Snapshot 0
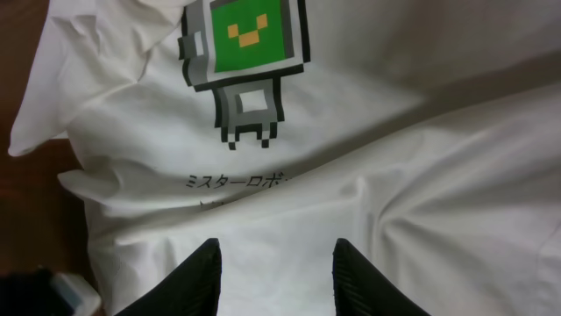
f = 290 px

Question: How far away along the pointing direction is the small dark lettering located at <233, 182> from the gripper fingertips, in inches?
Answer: Approx. 5.1 in

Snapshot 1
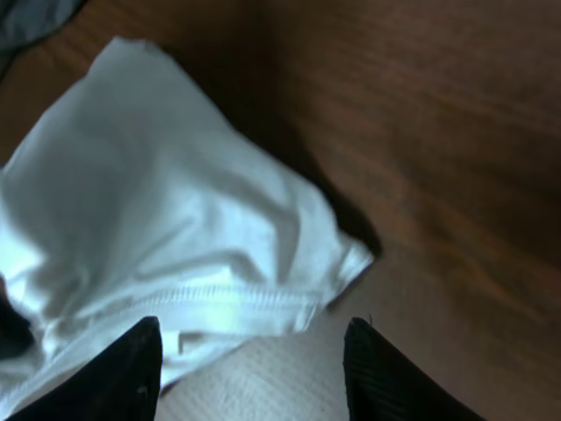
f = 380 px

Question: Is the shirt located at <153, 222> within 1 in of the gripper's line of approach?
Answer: No

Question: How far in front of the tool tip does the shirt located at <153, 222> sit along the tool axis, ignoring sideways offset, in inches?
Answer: Approx. 5.0 in

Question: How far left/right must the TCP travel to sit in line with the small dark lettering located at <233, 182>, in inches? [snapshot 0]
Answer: Left 1.4 in

